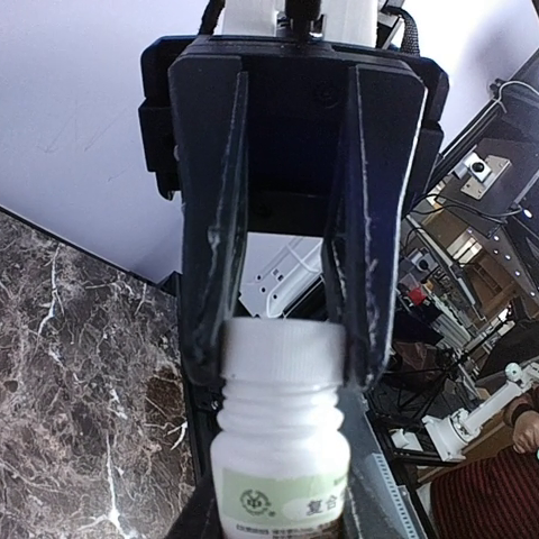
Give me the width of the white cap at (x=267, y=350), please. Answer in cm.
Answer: 1.1 centimeters
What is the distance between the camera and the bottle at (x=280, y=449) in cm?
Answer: 6.5 centimeters
